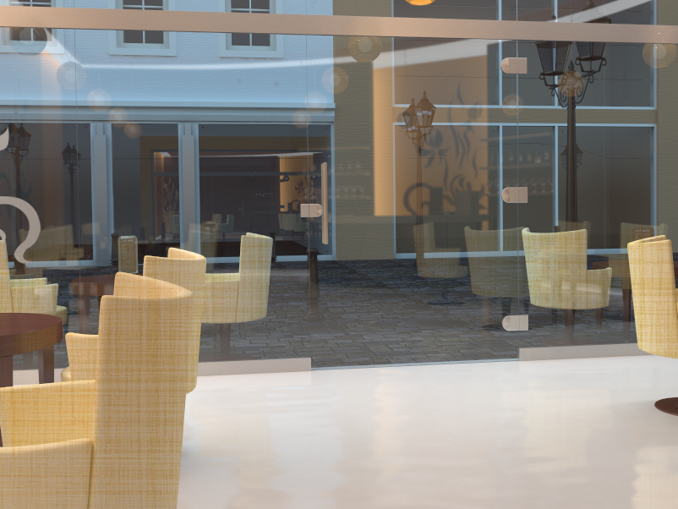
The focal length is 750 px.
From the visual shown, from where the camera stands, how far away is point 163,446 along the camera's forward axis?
1962mm

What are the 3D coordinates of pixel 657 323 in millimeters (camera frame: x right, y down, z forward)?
(1812, 391, 4267)

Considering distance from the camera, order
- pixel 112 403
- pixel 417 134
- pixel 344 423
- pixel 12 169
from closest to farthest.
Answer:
pixel 112 403
pixel 344 423
pixel 12 169
pixel 417 134

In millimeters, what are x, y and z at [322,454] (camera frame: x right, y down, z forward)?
(-81, 986, 3736)

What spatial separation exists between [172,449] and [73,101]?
390cm

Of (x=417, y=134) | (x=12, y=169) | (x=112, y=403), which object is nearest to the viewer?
(x=112, y=403)

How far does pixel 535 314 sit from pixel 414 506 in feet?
10.3

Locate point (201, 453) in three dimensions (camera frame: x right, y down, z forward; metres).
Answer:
(-0.68, 0.99, 3.78)

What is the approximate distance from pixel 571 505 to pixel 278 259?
3.02m

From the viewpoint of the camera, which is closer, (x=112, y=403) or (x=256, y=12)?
(x=112, y=403)

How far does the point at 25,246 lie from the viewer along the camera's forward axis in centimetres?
528

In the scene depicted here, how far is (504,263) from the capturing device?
5.83 m

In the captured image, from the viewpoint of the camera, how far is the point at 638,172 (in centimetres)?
596

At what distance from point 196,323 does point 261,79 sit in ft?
8.15

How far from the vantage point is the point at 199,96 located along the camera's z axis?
17.7 ft

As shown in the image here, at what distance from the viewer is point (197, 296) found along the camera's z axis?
139 inches

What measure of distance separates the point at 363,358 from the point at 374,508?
2.65 m

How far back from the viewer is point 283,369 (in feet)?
18.4

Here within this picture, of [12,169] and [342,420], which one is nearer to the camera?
[342,420]

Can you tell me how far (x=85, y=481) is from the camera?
178cm

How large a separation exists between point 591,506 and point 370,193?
121 inches

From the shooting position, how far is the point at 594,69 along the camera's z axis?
19.2 ft

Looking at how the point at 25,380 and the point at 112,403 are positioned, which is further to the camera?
the point at 25,380
